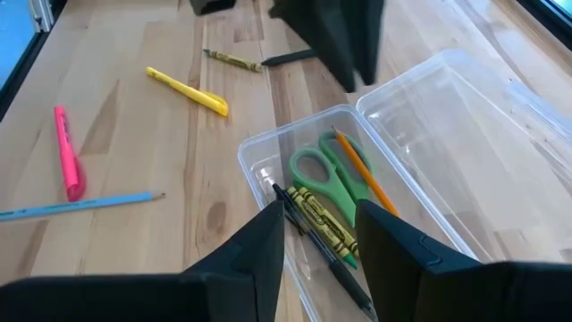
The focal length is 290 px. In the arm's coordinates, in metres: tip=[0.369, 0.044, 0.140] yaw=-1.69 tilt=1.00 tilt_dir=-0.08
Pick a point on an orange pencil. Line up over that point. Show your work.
Orange pencil: pixel (354, 157)
Going straight down, the gripper lands at: (315, 298)
Error right in the picture ≈ 0.045 m
Error up in the picture ≈ 0.128 m
Picture right, in the arm's axes = (cos(yaw), sin(yaw)) = (cos(-1.69), sin(-1.69)) = (-0.119, -0.993)
Picture up, in the arm's axes = (-sin(yaw), cos(yaw)) = (0.993, -0.119)
Move = error right × picture right + error up × picture up = 0.045 × (-0.119, -0.993) + 0.128 × (0.993, -0.119) = (0.122, -0.060) m
New position = tip + move = (0.369, 0.044) + (0.122, -0.060) = (0.491, -0.016) m
Distance to move = √(0.122² + (-0.060)²) = 0.136 m
Lined up before the move (within 0.02 m)? 0.136 ≥ 0.02, so no
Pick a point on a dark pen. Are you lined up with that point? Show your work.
Dark pen: pixel (336, 266)
Going straight down, the gripper lands at: (315, 298)
Error right in the picture ≈ 0.017 m
Error up in the picture ≈ 0.022 m
Picture right, in the arm's axes = (cos(yaw), sin(yaw)) = (cos(-1.69), sin(-1.69)) = (-0.119, -0.993)
Picture up, in the arm's axes = (-sin(yaw), cos(yaw)) = (0.993, -0.119)
Move = error right × picture right + error up × picture up = 0.017 × (-0.119, -0.993) + 0.022 × (0.993, -0.119) = (0.020, -0.019) m
New position = tip + move = (0.369, 0.044) + (0.020, -0.019) = (0.389, 0.025) m
Distance to move = √(0.020² + (-0.019)²) = 0.028 m
Lined up (within 0.02 m)? 0.028 ≥ 0.02, so no
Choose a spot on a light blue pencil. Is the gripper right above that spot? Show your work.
Light blue pencil: pixel (37, 211)
Going straight down, the gripper lands at: (315, 298)
Error right in the picture ≈ -0.259 m
Error up in the picture ≈ 0.076 m
Picture right, in the arm's axes = (cos(yaw), sin(yaw)) = (cos(-1.69), sin(-1.69)) = (-0.119, -0.993)
Picture up, in the arm's axes = (-sin(yaw), cos(yaw)) = (0.993, -0.119)
Move = error right × picture right + error up × picture up = -0.259 × (-0.119, -0.993) + 0.076 × (0.993, -0.119) = (0.106, 0.248) m
New position = tip + move = (0.369, 0.044) + (0.106, 0.248) = (0.475, 0.292) m
Distance to move = √(0.106² + 0.248²) = 0.270 m
Lined up (within 0.02 m)? 0.270 ≥ 0.02, so no
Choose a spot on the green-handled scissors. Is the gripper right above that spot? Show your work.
Green-handled scissors: pixel (344, 187)
Going straight down, the gripper lands at: (315, 298)
Error right in the picture ≈ 0.031 m
Error up in the picture ≈ 0.094 m
Picture right, in the arm's axes = (cos(yaw), sin(yaw)) = (cos(-1.69), sin(-1.69)) = (-0.119, -0.993)
Picture up, in the arm's axes = (-sin(yaw), cos(yaw)) = (0.993, -0.119)
Move = error right × picture right + error up × picture up = 0.031 × (-0.119, -0.993) + 0.094 × (0.993, -0.119) = (0.090, -0.042) m
New position = tip + move = (0.369, 0.044) + (0.090, -0.042) = (0.459, 0.002) m
Distance to move = √(0.090² + (-0.042)²) = 0.099 m
Lined up (within 0.02 m)? 0.099 ≥ 0.02, so no
